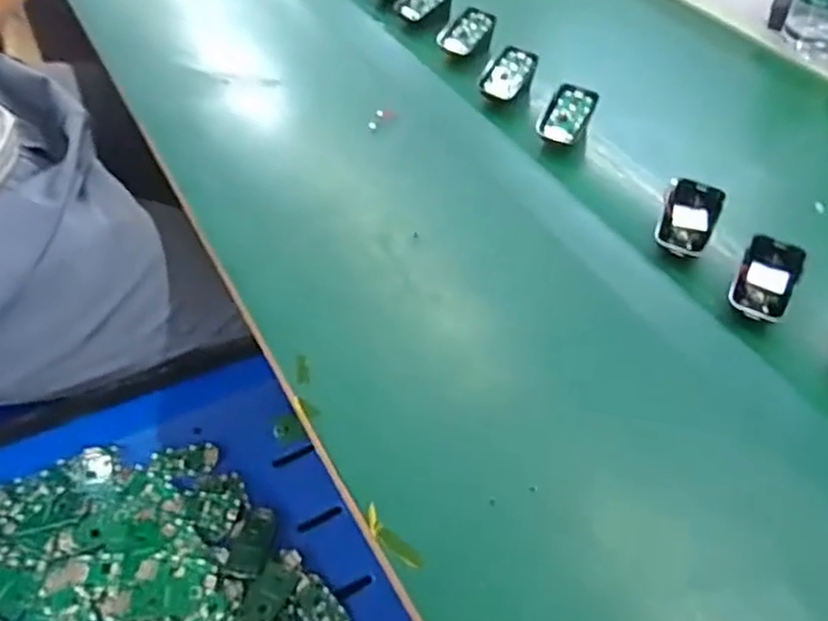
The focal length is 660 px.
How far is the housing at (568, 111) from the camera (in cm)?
66.3
